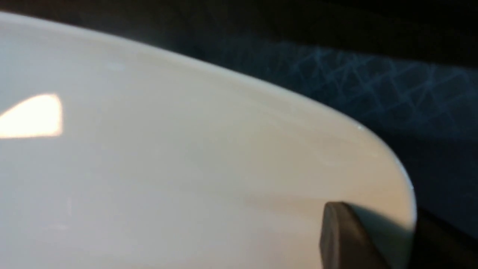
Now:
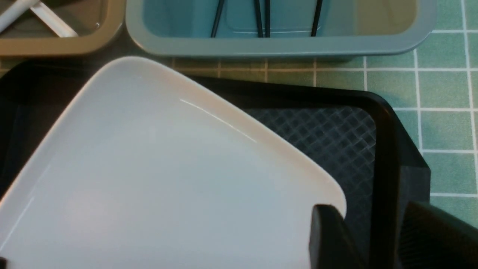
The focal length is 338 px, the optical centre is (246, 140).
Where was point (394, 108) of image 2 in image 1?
out of view
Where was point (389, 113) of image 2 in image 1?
out of view
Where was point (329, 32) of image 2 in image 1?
out of view
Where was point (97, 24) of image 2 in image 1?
out of view
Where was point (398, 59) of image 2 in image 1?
out of view
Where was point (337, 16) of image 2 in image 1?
out of view
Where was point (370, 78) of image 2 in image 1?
out of view
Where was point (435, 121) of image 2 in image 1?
out of view
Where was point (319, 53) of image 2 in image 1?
out of view
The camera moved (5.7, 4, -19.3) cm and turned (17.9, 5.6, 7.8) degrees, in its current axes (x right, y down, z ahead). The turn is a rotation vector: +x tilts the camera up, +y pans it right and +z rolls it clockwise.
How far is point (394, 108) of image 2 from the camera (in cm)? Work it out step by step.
Match in image 1: out of view, so can't triangulate
Depth: about 32.3 cm
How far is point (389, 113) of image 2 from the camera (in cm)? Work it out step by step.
Match in image 1: out of view, so can't triangulate
Depth: about 30.8 cm
